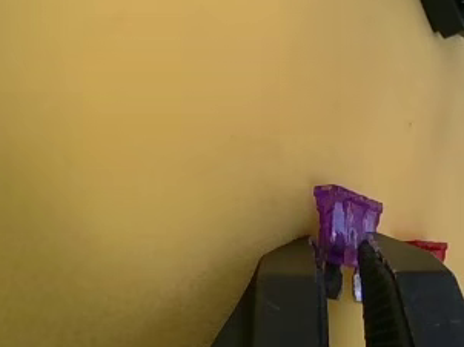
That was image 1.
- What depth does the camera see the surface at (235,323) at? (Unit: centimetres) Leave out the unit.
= 7.5
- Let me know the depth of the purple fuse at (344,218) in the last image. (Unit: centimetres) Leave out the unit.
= 10.0
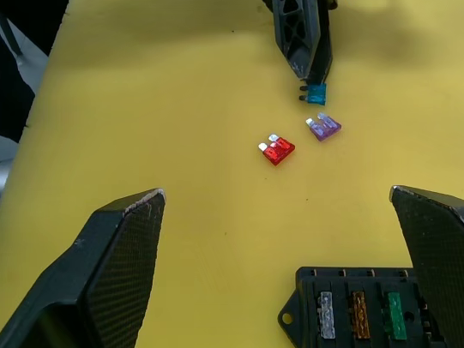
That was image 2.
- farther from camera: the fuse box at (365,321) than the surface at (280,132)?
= No
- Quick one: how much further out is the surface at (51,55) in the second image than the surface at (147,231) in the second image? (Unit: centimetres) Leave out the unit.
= 18.9
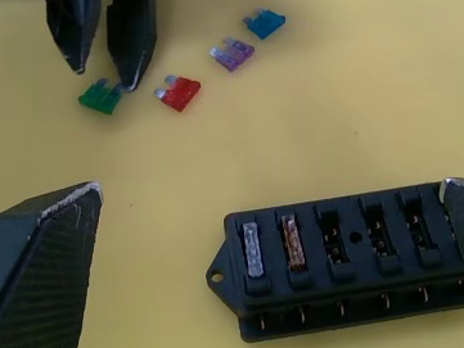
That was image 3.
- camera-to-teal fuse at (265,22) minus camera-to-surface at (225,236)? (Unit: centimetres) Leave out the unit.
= 7.7
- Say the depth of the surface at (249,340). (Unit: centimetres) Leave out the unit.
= 19.8
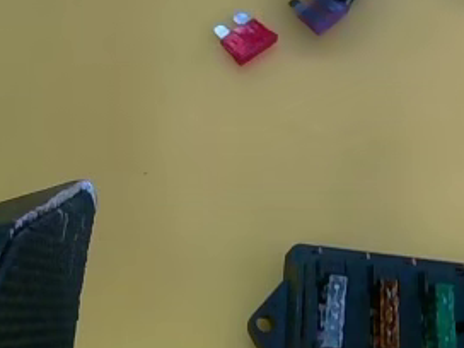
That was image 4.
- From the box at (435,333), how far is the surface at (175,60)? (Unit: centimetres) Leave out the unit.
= 12.9
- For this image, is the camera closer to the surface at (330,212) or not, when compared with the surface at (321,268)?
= No
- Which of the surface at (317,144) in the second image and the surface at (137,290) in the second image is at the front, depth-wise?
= surface at (137,290) in the second image
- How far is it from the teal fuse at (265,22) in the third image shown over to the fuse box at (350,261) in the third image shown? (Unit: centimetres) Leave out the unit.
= 15.4
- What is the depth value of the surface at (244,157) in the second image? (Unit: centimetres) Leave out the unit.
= 22.5
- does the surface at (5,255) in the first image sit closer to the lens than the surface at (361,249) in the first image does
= Yes
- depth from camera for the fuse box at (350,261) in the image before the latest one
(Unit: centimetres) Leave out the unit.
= 18.8
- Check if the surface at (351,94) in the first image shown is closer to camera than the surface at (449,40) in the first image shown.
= Yes
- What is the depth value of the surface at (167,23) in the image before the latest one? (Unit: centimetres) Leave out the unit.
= 28.6
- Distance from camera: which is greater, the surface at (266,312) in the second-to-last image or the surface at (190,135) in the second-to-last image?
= surface at (190,135) in the second-to-last image
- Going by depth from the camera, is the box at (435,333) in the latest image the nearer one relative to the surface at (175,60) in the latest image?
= Yes
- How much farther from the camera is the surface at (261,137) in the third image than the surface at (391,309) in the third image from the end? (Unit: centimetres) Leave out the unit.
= 9.9
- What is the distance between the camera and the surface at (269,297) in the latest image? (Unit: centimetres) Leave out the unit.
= 21.5
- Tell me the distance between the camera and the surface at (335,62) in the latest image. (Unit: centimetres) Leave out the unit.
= 25.4
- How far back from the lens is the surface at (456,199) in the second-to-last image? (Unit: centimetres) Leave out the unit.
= 10.1
